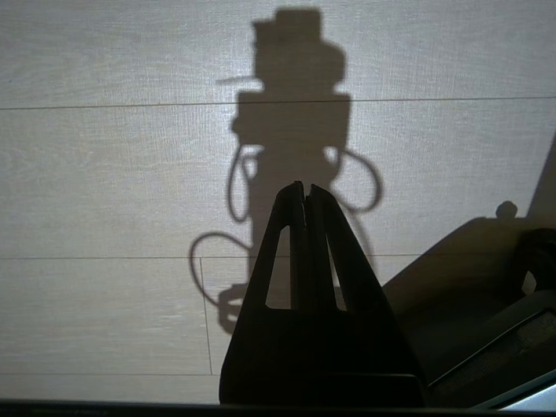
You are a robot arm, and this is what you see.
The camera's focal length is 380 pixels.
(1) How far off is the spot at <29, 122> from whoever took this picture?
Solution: I'd say 44.8 cm.
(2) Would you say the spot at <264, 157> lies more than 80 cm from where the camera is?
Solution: no
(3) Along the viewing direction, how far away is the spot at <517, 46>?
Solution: About 41.9 cm.
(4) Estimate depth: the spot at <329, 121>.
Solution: About 44.6 cm from the camera.
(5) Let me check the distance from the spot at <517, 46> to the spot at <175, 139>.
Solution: Estimated: 39.9 cm.
